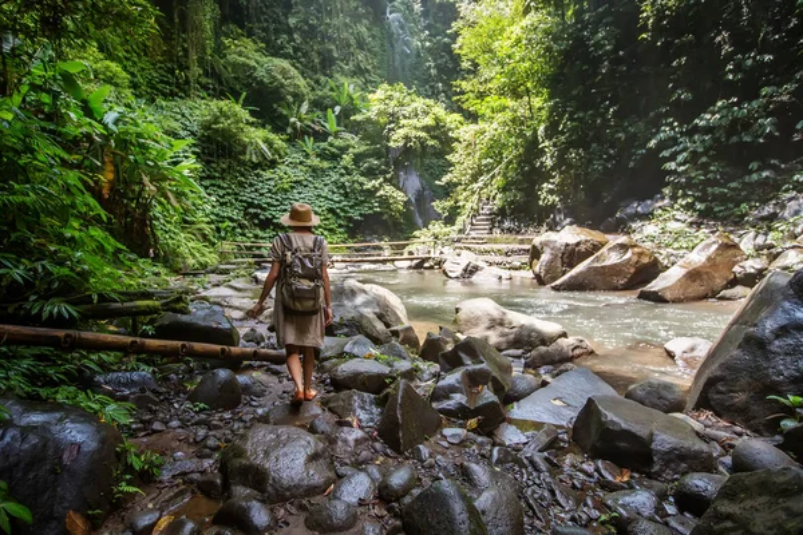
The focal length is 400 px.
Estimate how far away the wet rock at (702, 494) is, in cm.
223.0
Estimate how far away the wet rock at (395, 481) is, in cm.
220.5
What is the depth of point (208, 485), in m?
2.107
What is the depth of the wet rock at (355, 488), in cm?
216.0
